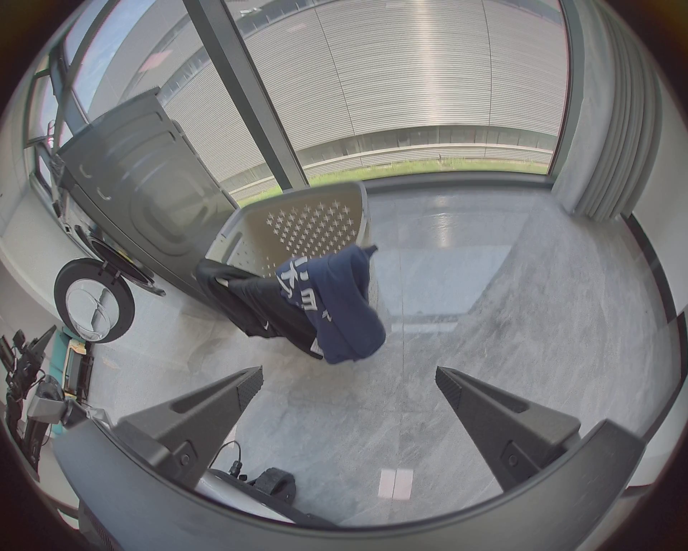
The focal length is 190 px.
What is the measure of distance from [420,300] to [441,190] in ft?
2.03

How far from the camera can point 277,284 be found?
31.4 centimetres

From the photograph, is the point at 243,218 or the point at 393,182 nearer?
the point at 243,218

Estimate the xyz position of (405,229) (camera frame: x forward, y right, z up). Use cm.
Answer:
(73.8, 24.9, 18.9)

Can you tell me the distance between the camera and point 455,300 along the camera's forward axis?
0.52 meters

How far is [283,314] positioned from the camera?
348mm

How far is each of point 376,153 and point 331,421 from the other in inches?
42.94

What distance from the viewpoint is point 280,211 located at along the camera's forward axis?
487 mm

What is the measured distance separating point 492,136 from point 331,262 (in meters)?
1.04

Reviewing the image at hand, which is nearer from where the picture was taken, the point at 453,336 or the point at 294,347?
the point at 453,336

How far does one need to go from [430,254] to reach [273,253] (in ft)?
1.81

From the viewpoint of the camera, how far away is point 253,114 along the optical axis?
0.56 m

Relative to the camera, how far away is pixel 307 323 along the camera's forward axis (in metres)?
0.38

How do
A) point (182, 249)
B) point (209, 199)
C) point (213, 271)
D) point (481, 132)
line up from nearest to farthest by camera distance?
point (213, 271), point (182, 249), point (209, 199), point (481, 132)

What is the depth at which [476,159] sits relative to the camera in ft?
2.41

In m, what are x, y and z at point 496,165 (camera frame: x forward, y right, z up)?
(0.728, 0.807, 0.582)

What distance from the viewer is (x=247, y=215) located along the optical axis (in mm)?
484

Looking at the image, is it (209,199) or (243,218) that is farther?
(209,199)

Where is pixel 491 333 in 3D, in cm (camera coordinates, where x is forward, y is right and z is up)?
(43.6, 42.0, -16.8)

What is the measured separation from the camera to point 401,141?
2.451 ft

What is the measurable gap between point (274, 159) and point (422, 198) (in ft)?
2.35

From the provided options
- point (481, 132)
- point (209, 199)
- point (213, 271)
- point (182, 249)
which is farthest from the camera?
point (481, 132)

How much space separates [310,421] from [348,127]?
113.2 centimetres
